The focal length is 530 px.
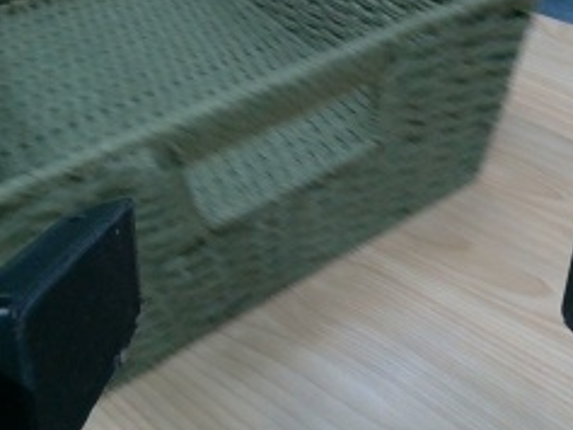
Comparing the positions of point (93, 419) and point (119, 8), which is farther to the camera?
point (119, 8)

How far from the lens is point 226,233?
0.658ft

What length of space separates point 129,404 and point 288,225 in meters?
0.100

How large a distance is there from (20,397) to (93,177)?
0.098 meters

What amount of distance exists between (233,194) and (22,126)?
0.160 metres

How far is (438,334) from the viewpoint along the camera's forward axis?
0.768ft

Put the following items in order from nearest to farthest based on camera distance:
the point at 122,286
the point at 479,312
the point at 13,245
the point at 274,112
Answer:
the point at 122,286, the point at 13,245, the point at 274,112, the point at 479,312

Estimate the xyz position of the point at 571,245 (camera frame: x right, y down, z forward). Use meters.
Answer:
(0.142, 0.015, 0.257)

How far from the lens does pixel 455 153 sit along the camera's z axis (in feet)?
0.861

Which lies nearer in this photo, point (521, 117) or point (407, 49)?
point (407, 49)

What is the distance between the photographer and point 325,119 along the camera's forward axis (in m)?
0.336

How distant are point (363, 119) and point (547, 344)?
17.3 cm

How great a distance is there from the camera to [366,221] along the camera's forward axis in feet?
0.831

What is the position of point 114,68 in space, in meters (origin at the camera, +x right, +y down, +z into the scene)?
(-0.126, -0.108, 0.388)

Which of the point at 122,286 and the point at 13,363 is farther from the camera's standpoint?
the point at 122,286

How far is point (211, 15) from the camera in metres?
0.435

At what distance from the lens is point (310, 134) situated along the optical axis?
1.072ft

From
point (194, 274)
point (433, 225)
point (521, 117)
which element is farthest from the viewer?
point (521, 117)

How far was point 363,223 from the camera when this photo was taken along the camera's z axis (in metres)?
0.254

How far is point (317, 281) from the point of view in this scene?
0.257 metres

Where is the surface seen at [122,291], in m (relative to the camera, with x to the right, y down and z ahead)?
(-0.027, 0.012, 0.086)

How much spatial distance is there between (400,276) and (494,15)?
0.123 m

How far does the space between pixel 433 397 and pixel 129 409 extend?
0.413 ft
